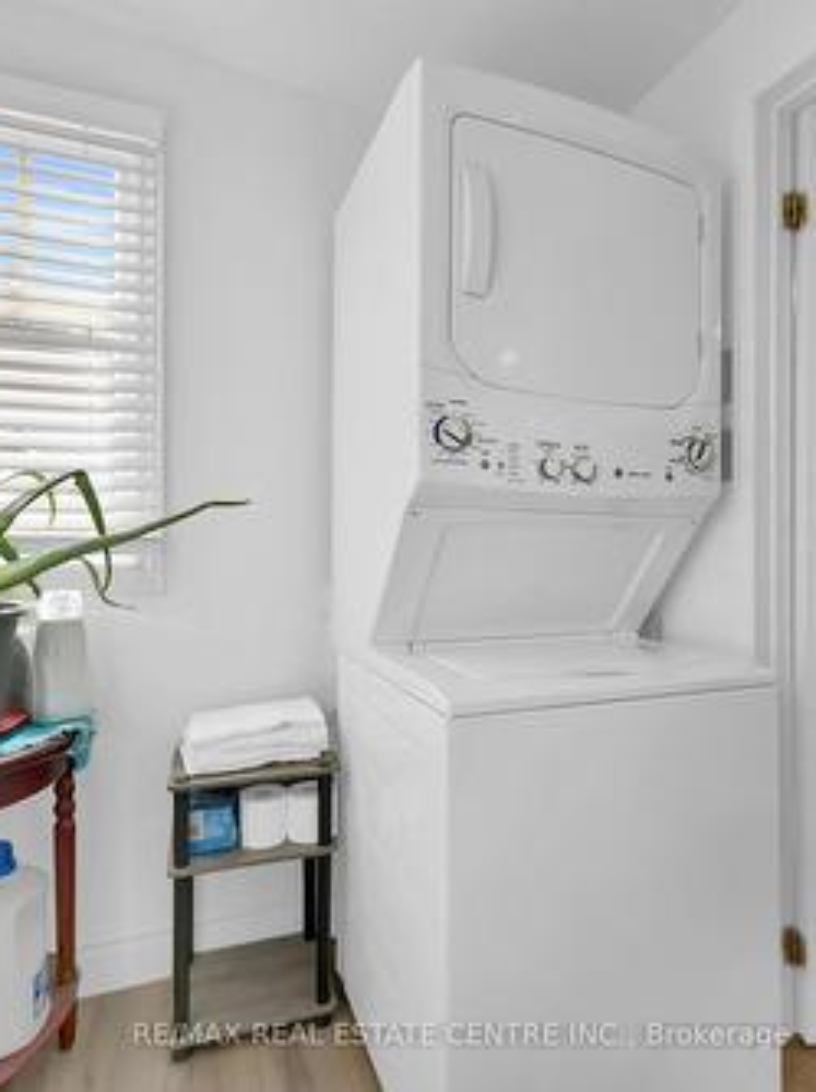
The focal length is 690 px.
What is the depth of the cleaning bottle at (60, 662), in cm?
150.3
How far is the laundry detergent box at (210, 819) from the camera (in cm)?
166.8
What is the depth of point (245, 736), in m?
1.681
